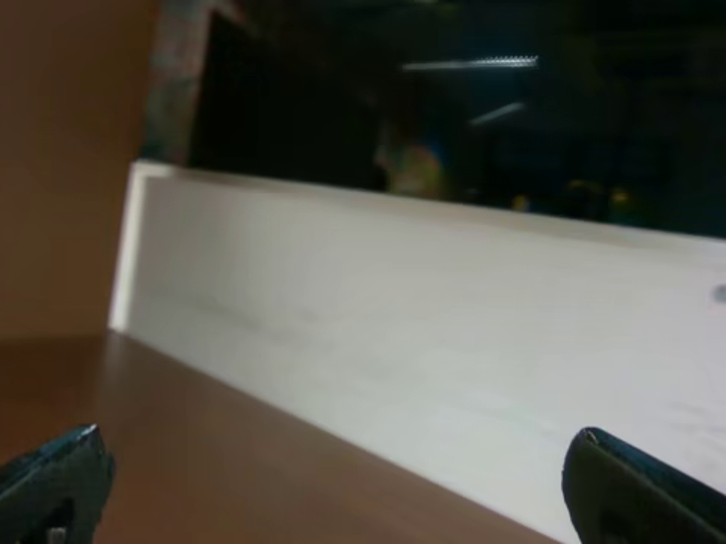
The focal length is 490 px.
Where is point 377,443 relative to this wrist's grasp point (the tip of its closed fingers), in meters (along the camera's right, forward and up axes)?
(0.026, 0.642, -0.222)

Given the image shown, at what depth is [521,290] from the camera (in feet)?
2.105

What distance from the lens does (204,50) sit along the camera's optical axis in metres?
1.220

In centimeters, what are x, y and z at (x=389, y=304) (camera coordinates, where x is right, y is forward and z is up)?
(3.8, 73.6, -4.8)

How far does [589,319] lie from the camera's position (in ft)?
1.966

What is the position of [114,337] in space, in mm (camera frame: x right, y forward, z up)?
(-531, 1017, -141)

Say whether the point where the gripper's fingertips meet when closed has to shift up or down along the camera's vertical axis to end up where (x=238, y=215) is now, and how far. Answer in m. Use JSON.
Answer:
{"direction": "up", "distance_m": 0.140}

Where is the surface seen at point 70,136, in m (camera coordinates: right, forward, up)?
(-0.562, 0.907, 0.260)

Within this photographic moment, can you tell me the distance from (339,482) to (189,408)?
27.5cm

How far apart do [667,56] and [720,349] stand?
145.4cm

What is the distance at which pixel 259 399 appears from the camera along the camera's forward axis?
33.62 inches

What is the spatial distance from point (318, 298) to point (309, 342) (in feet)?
0.244

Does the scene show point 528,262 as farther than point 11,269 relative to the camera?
No

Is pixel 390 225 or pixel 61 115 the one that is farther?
pixel 61 115

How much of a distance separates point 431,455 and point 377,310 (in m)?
0.219

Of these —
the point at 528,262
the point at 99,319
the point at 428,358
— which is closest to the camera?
the point at 528,262

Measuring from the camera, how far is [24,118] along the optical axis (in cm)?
82.9

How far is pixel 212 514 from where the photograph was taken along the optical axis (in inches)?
20.12

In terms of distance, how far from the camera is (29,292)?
2.943 ft

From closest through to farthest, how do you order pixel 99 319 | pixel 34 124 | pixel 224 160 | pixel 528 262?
pixel 528 262 < pixel 34 124 < pixel 99 319 < pixel 224 160

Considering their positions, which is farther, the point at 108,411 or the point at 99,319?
the point at 99,319

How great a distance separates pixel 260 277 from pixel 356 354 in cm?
23.4

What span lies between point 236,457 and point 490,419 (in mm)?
339

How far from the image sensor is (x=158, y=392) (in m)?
0.793

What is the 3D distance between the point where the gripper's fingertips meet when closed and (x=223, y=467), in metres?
0.579

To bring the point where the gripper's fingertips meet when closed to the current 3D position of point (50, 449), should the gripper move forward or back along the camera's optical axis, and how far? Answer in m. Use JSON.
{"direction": "back", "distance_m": 0.019}

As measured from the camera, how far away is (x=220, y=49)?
4.156ft
